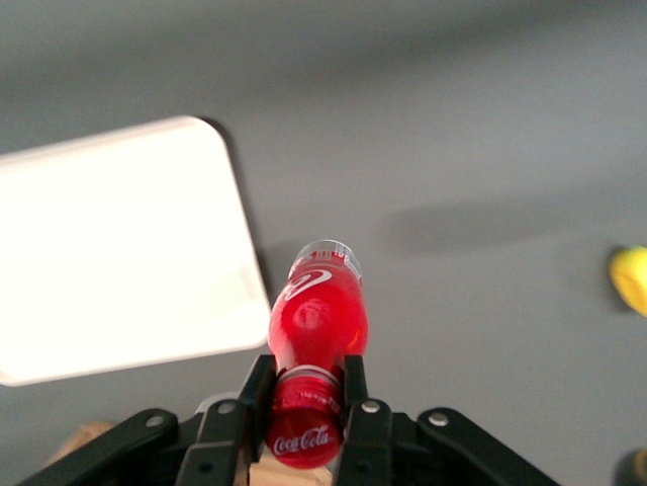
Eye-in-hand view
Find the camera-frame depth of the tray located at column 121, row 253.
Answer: About 0.438 metres.
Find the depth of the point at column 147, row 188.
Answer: About 0.415 metres.
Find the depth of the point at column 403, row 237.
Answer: About 0.432 metres.
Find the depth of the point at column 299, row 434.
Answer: About 0.126 metres.
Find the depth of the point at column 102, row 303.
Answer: About 0.457 metres.
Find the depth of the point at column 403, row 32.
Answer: About 0.368 metres.
